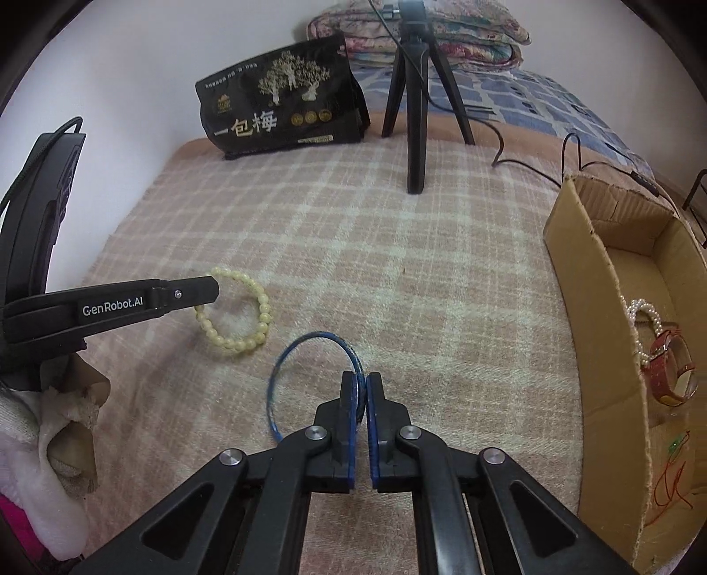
| the spot at pixel (408,348) depth from viewpoint | 15.9 centimeters. |
| black tripod pixel | (413,110) |
| pink plaid blanket in frame | True. |
| the spot at pixel (324,366)–the black snack bag seen at (283,102) distance | 32.4 centimeters. |
